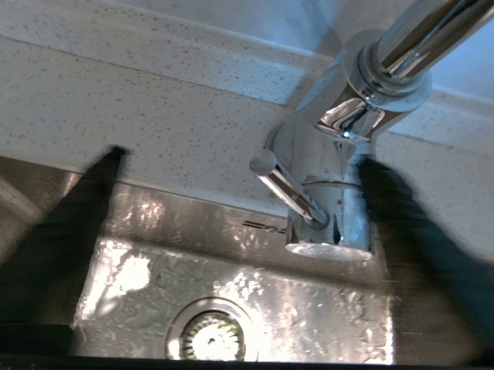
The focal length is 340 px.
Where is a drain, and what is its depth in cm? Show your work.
Position in the image: (209, 335)
Opposite edges: (169, 329), (252, 329)
Size in pixels = 252 − 169 = 83 px
Physical size ≈ 10.1 cm
Distance = focal length × physical size ÷ size in pixels = 340 × 10.1 ÷ 83 = 41.4 cm
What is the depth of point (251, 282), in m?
0.426
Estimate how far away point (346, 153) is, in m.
0.163
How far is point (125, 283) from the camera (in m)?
0.409
